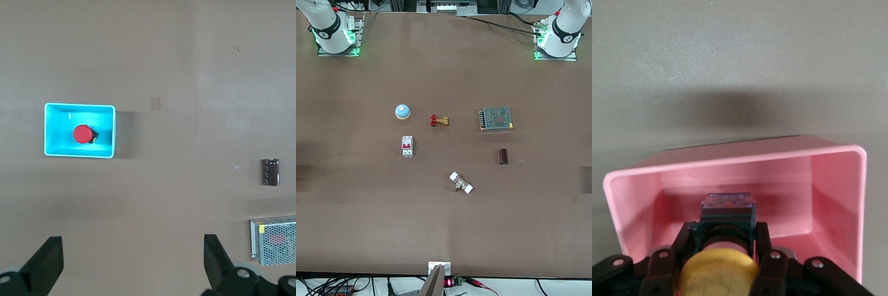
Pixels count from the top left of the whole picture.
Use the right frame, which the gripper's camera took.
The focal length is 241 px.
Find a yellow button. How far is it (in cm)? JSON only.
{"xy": [717, 276], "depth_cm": 10.1}
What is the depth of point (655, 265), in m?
0.11
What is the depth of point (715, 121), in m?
0.19
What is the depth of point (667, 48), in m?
0.18
